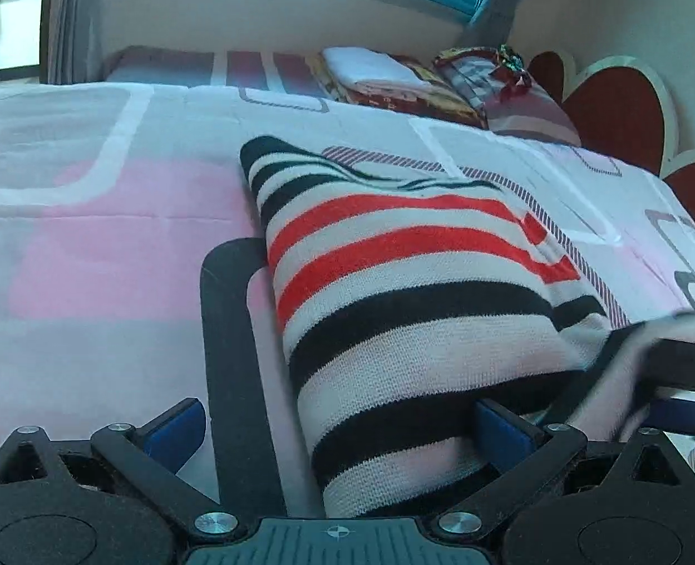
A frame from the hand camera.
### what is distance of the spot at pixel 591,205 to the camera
0.469 m

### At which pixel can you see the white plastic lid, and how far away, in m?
I don't see any white plastic lid in this image.

